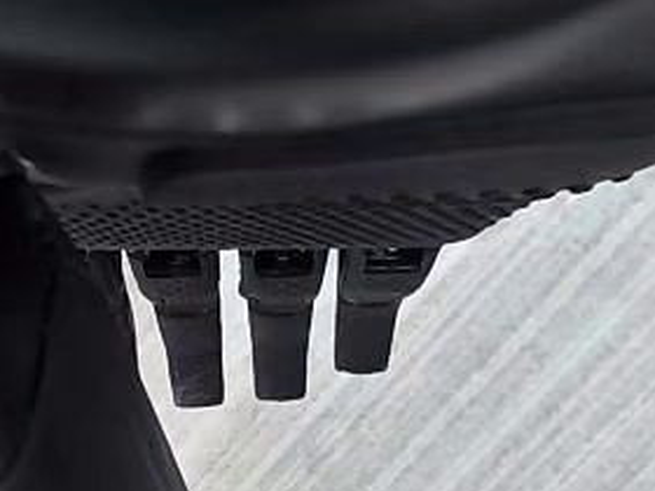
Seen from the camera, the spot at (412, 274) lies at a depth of 13.3 cm.
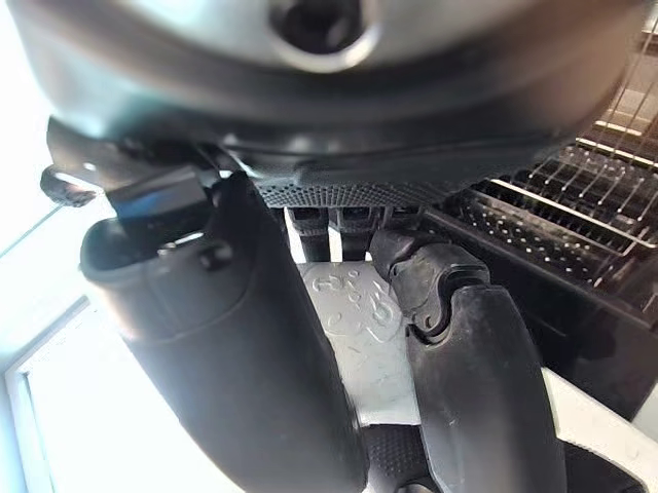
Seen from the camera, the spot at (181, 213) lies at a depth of 5.1 cm.
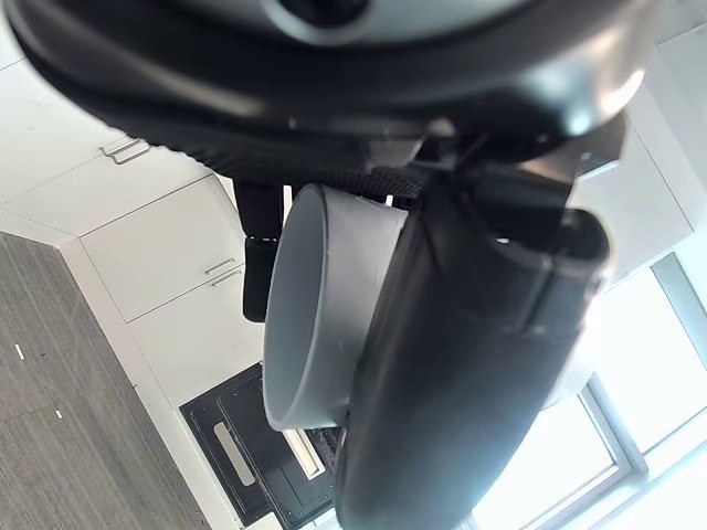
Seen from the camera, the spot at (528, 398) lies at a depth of 6.2 cm.
